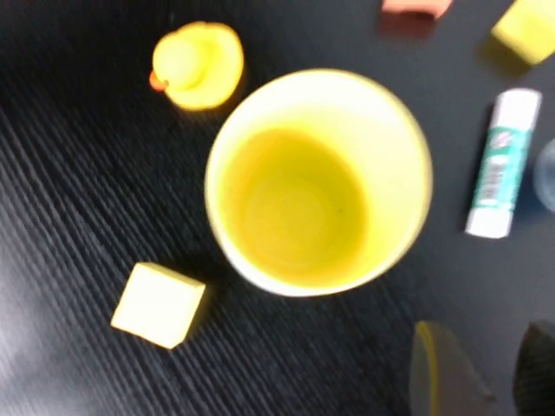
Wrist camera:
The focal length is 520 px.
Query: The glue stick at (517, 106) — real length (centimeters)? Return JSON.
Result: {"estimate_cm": 8.8}
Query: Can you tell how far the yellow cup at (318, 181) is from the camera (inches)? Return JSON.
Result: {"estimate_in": 11.9}
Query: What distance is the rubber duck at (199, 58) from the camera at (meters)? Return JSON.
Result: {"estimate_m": 0.287}
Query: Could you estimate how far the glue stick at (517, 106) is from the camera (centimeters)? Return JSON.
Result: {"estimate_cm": 30.6}
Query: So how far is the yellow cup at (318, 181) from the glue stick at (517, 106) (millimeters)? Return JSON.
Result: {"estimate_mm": 123}
